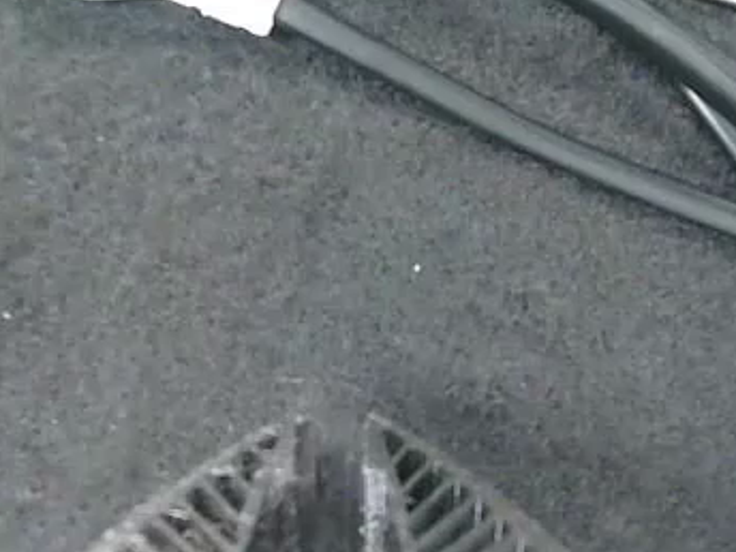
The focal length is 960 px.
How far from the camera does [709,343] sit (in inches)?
5.33

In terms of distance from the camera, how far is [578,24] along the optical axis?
0.14 m

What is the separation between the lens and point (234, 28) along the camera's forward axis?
138 mm

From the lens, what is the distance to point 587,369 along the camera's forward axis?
134 mm

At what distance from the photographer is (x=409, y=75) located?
0.13 m

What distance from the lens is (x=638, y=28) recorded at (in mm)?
135

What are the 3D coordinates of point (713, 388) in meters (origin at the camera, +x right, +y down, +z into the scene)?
(0.049, 0.016, 0.135)

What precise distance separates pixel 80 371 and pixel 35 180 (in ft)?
0.09

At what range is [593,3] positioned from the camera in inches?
5.36

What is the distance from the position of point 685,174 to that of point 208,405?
0.07 meters

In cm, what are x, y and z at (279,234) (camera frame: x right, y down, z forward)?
(-1.2, -0.6, 13.5)

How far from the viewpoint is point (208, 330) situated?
0.13 metres

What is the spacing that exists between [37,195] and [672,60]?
0.294 feet

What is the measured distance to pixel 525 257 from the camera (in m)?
0.14

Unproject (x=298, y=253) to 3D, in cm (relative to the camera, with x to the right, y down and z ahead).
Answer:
(-1.0, -0.3, 13.5)

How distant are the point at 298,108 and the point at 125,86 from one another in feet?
0.08

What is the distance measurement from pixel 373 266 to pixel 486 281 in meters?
0.02

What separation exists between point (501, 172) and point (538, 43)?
19 mm
